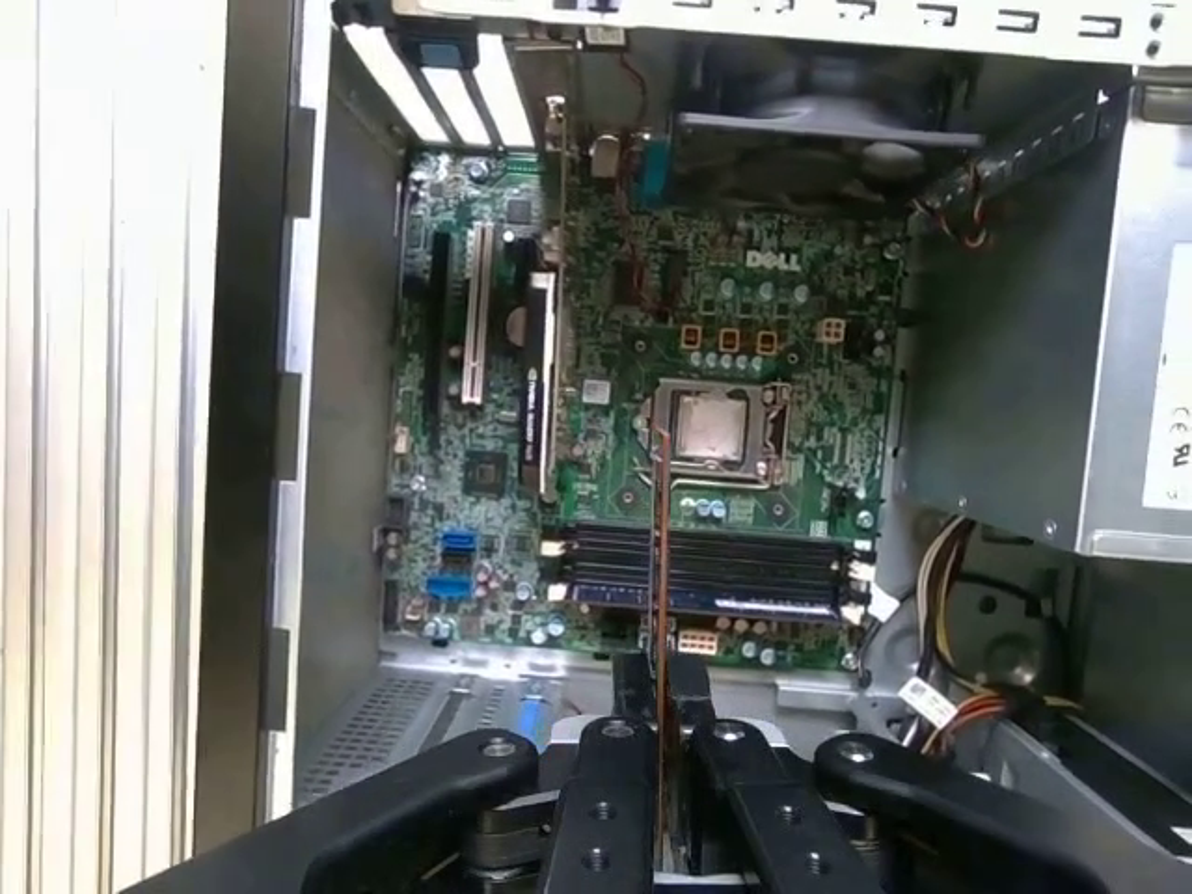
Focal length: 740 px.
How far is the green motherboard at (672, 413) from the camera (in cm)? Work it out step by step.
True size ≈ 24.3 cm
Edge pixels: (395, 390), (883, 432)
Size in pixels = sqrt((883 - 395)^2 + (432 - 390)^2) = 490 px
Distance = focal length * true size / size in pixels = 740 * 24.3 / 490 = 36.7 cm
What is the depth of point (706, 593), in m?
0.356
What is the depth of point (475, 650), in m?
0.387
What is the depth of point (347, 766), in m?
0.283
